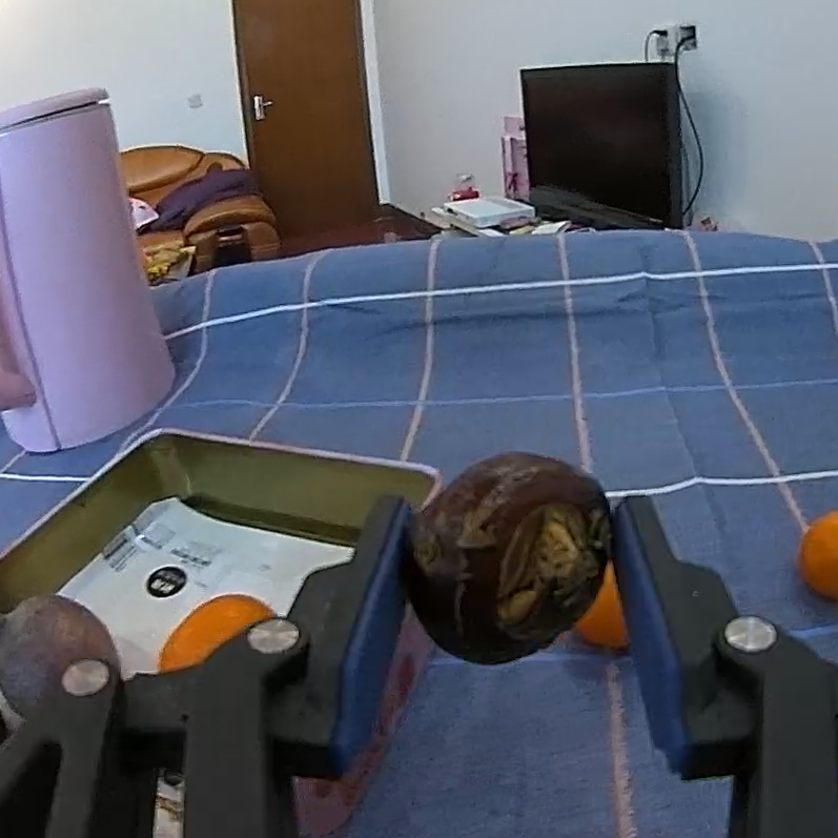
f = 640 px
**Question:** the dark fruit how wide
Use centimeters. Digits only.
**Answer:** 4.0

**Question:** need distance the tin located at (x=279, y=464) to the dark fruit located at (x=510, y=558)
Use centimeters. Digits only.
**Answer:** 17.5

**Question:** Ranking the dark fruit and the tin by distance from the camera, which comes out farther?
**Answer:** tin

